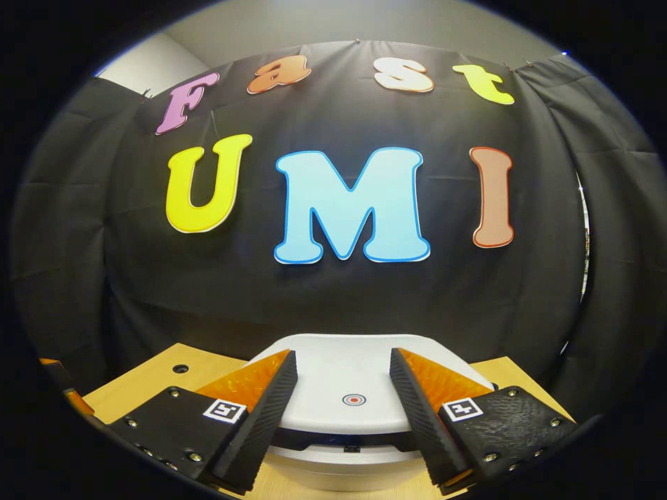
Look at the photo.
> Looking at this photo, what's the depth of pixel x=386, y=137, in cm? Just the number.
45.6
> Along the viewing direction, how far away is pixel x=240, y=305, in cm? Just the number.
53.1
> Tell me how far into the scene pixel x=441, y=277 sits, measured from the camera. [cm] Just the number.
47.9
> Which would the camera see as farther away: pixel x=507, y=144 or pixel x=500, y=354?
pixel x=500, y=354
